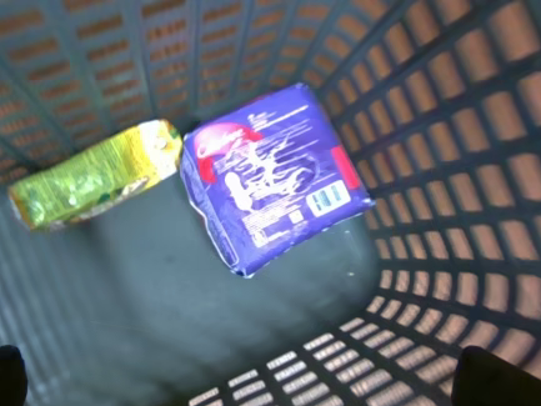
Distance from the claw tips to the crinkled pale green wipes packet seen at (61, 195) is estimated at 25 cm.
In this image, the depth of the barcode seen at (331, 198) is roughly 32 cm.
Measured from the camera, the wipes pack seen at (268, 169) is 32 cm away.
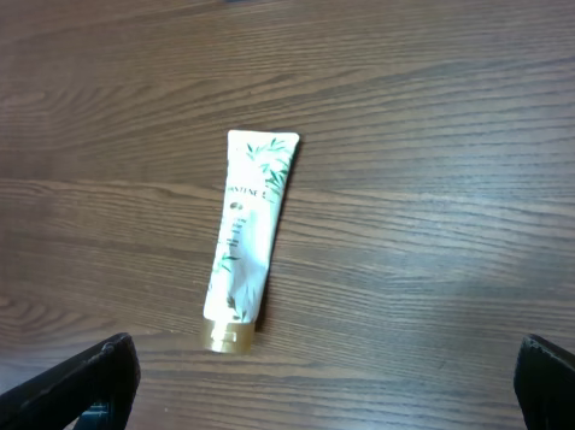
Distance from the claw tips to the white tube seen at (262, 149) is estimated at 31 cm.
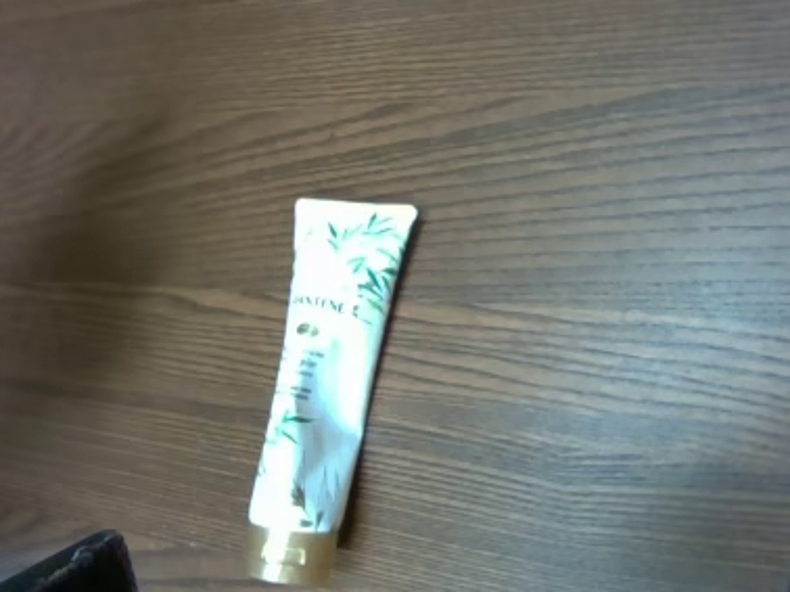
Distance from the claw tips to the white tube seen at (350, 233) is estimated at 31 cm.
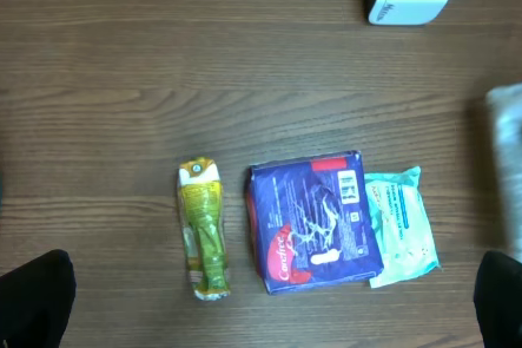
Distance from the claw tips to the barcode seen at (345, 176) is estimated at 31 cm.
